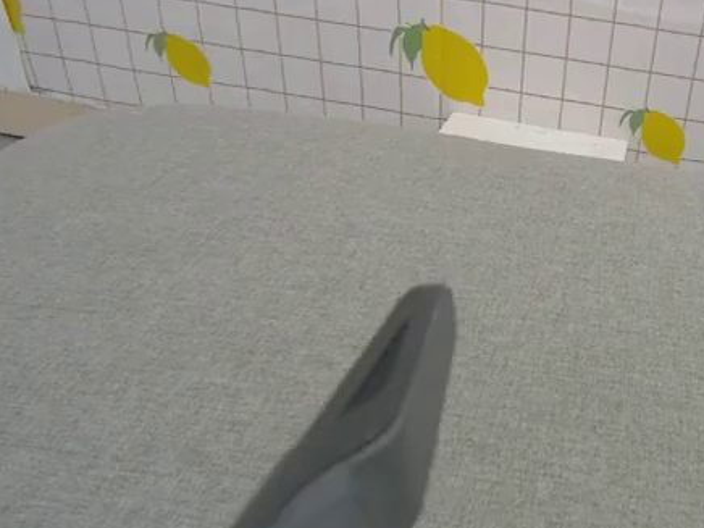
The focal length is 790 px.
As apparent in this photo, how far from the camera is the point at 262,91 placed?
106.1 cm

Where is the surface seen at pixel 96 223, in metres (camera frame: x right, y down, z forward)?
(-0.106, -0.018, 0.383)

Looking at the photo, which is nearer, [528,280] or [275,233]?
[528,280]

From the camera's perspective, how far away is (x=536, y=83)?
908 mm

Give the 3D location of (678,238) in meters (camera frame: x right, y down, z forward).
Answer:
(0.146, -0.012, 0.338)

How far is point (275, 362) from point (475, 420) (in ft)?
0.244

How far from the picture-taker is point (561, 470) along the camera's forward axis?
236mm

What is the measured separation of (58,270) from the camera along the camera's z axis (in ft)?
1.156

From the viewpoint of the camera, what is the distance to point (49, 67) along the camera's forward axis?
3.831 ft

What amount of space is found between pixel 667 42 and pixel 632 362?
0.665m

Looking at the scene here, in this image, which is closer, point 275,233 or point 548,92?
point 275,233

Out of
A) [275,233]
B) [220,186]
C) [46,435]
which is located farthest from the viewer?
[220,186]

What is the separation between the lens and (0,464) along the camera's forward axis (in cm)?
26.5

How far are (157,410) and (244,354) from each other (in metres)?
0.034

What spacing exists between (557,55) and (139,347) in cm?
70.4

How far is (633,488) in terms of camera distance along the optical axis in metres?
0.226

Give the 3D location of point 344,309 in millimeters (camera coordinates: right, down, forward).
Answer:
(-2, 17, 313)

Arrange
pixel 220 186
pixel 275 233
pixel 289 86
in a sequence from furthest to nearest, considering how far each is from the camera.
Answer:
pixel 289 86 → pixel 220 186 → pixel 275 233

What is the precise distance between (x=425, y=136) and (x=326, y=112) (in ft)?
1.999

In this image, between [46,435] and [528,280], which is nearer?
[46,435]

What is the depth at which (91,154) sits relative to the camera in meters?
0.448

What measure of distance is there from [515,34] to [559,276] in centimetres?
63.4

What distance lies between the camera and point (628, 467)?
0.765 feet
